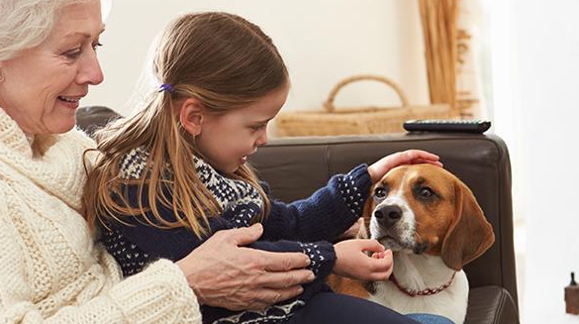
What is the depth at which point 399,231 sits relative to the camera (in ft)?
6.14

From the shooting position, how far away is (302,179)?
2272 millimetres

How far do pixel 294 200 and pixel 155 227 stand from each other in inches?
33.5

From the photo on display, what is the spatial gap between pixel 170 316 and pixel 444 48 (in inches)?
146

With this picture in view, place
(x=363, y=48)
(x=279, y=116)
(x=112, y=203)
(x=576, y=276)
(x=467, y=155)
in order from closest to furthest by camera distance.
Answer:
(x=112, y=203)
(x=467, y=155)
(x=576, y=276)
(x=279, y=116)
(x=363, y=48)

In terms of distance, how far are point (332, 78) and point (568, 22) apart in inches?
56.9

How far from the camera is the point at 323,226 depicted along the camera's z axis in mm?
1770

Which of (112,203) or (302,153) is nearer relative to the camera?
(112,203)

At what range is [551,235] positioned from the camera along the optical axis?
10.0 feet

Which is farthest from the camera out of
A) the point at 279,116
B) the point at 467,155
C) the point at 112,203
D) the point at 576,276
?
the point at 279,116

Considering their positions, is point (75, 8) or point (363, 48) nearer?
point (75, 8)

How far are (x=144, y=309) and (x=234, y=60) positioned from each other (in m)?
0.41

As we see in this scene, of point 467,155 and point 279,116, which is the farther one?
point 279,116

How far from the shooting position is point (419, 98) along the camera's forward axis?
504 centimetres

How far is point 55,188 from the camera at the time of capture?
1.45 m

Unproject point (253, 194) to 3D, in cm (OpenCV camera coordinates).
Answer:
(-6, 5, 160)

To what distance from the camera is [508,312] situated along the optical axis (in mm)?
2095

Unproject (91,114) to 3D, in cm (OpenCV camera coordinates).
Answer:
(-42, -10, 220)

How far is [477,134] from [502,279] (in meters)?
0.31

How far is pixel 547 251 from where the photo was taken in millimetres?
3061

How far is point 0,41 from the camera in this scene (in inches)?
54.3

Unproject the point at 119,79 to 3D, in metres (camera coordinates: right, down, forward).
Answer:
(-0.50, -0.24, 3.03)

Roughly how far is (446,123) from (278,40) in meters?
1.69
